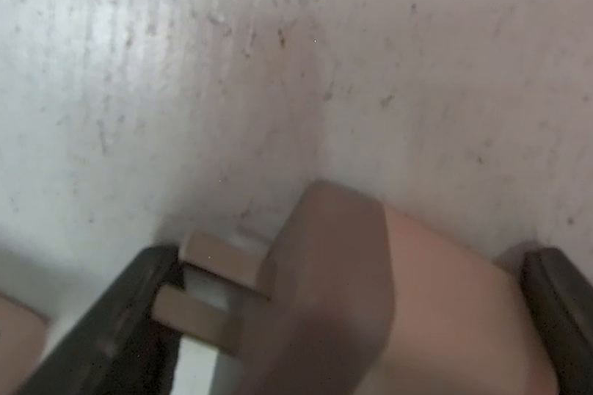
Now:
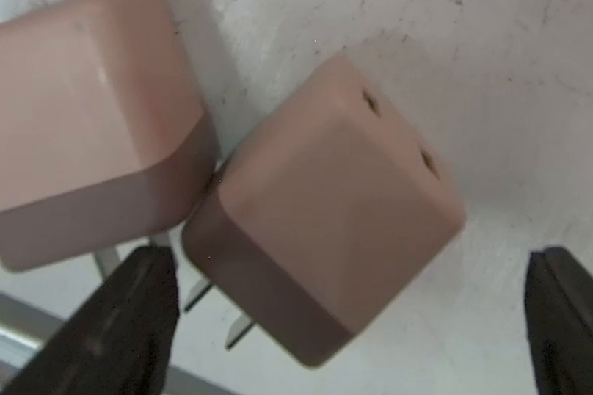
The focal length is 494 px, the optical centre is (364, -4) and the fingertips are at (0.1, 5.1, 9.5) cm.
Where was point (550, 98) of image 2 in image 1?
[146, 227]
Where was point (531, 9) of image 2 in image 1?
[83, 139]
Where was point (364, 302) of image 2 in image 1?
out of view
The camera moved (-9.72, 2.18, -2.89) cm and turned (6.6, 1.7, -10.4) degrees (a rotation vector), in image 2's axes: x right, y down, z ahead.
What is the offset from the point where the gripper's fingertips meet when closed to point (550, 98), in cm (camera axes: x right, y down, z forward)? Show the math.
Match in image 1: (146, 227)
Lens distortion: small
Without the rotation = (146, 227) rotated by (-6.6, -1.7, 10.4) degrees = (68, 255)
Disparity in x = 68 - 550 = -482 px
Pixels from centre = 68 - 364 = -296 px
Depth = (focal length * move right - pixels from centre * move ahead) / disparity = (494 * (-9.72) - (-296) * (-2.89)) / (-482) = (-4801.68 - 855.44) / (-482) = -5657.12 / (-482) = 11.7 cm
Right of the camera ≈ 4.4 cm
Down from the camera ≈ 2.2 cm
From the fingertips = (right, down, depth) - fingertips = (4.4, 2.2, 11.7) - (0.1, 5.1, 9.5) = (4.3, -2.9, 2.2) cm
Between the fingers? no
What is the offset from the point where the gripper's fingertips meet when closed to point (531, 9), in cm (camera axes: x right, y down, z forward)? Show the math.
Match in image 1: (83, 139)
Lens distortion: small
Without the rotation = (83, 139) rotated by (-6.6, -1.7, 10.4) degrees = (25, 148)
Disparity in x = 25 - 531 = -506 px
Pixels from centre = 25 - 364 = -339 px
Depth = (focal length * move right - pixels from centre * move ahead) / disparity = (494 * (-9.72) - (-339) * (-2.89)) / (-506) = (-4801.68 - 979.71) / (-506) = -5781.39 / (-506) = 11.4 cm
Right of the camera = (x - centre x) * depth / focal length = (531 - 364) * 11.4 / 494 = 3.9 cm
Down from the camera = (y - centre y) * depth / focal length = (9 - (-4)) * 11.4 / 494 = 0.3 cm
From the fingertips = (right, down, depth) - fingertips = (3.9, 0.3, 11.4) - (0.1, 5.1, 9.5) = (3.8, -4.8, 1.9) cm
Between the fingers? no
